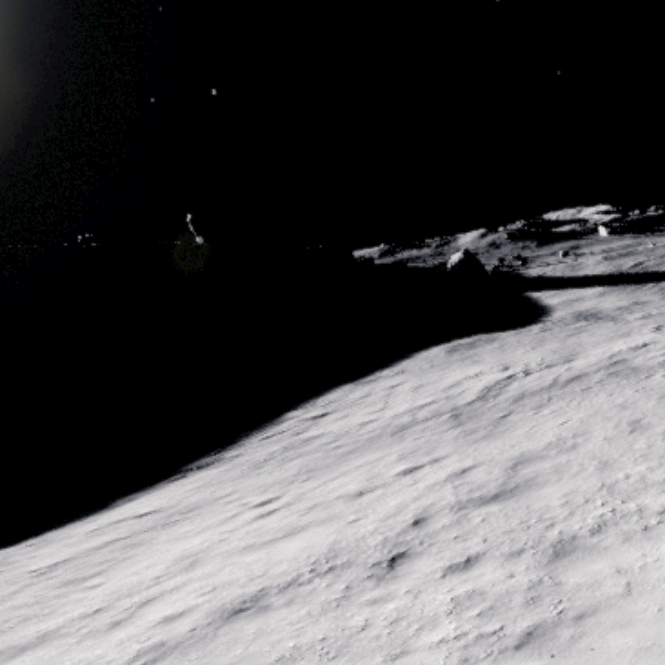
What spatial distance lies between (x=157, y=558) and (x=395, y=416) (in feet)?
30.8

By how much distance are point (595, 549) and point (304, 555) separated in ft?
14.4

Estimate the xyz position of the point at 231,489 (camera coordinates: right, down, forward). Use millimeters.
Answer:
(-2800, 4288, 15631)

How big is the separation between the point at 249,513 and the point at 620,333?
58.1 feet

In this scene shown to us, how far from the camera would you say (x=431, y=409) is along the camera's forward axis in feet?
60.4

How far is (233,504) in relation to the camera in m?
14.2

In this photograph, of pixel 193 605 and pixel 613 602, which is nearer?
pixel 613 602

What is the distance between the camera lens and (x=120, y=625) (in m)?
8.55

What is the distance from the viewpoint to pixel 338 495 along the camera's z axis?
1240 centimetres

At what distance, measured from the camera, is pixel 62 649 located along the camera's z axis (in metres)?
8.26

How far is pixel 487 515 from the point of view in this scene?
892 centimetres

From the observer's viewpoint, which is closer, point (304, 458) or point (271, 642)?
point (271, 642)

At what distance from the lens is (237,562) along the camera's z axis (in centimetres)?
994

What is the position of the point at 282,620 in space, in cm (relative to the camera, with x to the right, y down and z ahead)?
(-66, 362, 732)

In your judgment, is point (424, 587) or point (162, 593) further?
point (162, 593)

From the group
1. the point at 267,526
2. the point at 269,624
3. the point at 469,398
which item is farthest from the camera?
the point at 469,398

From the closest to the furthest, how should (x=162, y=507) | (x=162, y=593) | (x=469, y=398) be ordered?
(x=162, y=593) → (x=162, y=507) → (x=469, y=398)

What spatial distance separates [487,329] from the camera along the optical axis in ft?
123

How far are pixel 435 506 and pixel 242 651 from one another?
432cm

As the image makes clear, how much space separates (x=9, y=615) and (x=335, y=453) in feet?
28.5

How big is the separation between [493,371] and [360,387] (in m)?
5.97

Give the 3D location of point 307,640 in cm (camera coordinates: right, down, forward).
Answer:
(-31, 351, 666)

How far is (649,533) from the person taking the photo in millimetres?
6932
